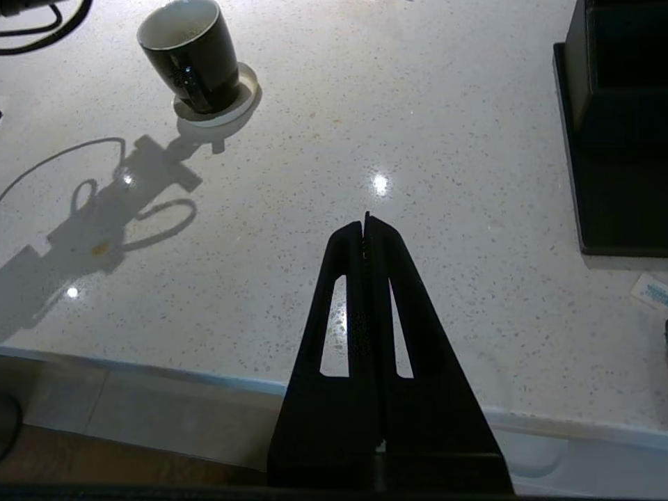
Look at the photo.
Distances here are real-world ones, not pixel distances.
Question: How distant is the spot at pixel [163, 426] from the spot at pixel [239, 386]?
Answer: 1.044 m

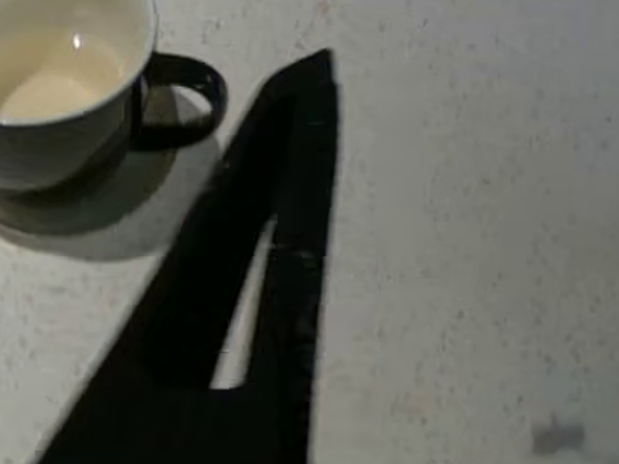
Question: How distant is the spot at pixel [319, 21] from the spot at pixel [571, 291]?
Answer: 0.184 m

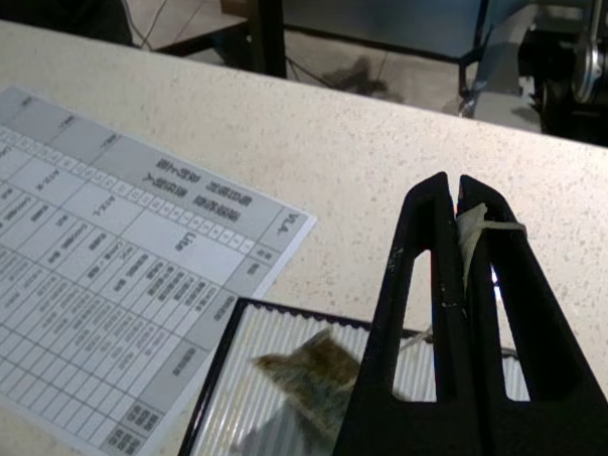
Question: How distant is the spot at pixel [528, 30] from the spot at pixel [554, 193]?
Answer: 1.153 m

